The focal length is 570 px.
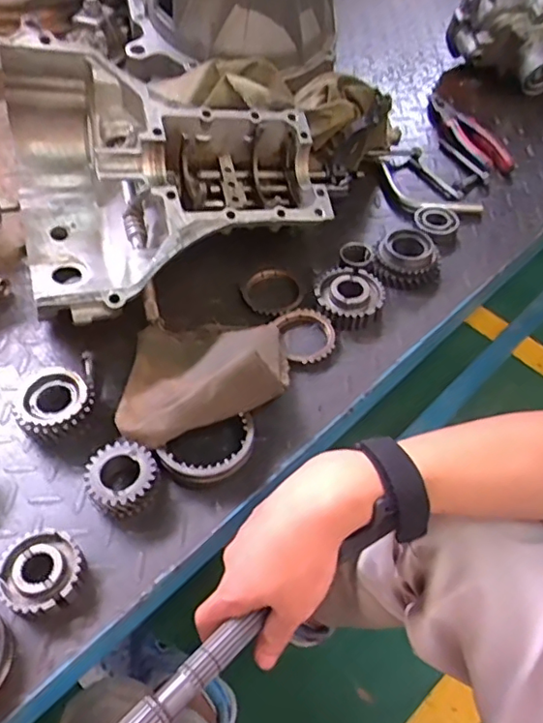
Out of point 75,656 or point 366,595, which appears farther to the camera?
point 366,595

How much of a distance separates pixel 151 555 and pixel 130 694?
21.7 centimetres

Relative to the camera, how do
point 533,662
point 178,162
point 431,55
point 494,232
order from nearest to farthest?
1. point 533,662
2. point 178,162
3. point 494,232
4. point 431,55

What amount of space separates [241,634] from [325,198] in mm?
418

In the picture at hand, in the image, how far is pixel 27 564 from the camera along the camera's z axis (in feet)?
1.315

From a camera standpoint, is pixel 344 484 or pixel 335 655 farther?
pixel 335 655

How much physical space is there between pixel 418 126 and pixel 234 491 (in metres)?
0.615

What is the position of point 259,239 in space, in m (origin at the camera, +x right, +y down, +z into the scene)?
(-0.014, -0.143, 0.667)

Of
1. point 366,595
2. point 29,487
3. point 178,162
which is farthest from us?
point 178,162

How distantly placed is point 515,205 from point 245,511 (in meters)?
0.517

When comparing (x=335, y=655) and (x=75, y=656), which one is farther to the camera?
(x=335, y=655)

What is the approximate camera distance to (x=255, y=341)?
0.525 metres

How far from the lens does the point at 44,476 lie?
46.8 centimetres

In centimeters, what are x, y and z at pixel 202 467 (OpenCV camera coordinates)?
(-5.4, 8.4, 44.9)

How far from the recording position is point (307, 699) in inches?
39.59

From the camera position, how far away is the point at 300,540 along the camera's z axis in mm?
344

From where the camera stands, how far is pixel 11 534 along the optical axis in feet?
1.437

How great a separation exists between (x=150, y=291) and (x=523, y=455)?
0.353m

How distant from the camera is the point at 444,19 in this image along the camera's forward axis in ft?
3.259

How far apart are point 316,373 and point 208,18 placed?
565 millimetres

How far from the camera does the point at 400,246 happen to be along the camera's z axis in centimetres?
61.4

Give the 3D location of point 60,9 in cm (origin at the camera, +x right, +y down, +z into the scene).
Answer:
(-37.4, -62.5, 101.2)

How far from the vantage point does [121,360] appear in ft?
1.803
